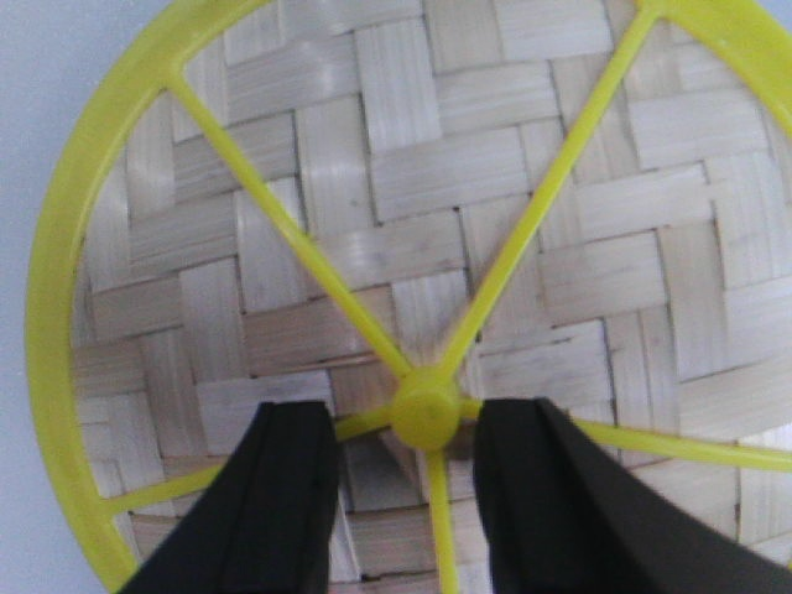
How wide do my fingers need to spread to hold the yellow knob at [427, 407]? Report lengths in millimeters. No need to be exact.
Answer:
14 mm.
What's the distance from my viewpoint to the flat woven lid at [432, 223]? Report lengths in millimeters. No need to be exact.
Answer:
134 mm.
